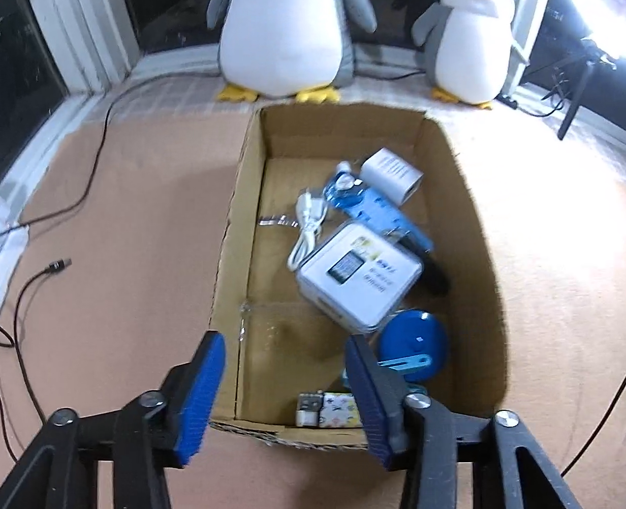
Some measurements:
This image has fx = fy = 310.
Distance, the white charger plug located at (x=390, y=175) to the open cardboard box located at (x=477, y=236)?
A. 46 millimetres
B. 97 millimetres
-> B
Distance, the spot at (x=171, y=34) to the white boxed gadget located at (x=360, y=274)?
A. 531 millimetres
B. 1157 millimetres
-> A
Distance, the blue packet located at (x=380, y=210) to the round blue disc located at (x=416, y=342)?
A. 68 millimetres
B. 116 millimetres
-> B
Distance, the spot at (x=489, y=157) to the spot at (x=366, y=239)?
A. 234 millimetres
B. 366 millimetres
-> A
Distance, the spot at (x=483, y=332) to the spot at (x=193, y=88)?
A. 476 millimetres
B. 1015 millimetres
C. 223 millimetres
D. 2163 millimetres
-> A
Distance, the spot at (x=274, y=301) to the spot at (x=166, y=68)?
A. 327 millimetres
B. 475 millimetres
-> B
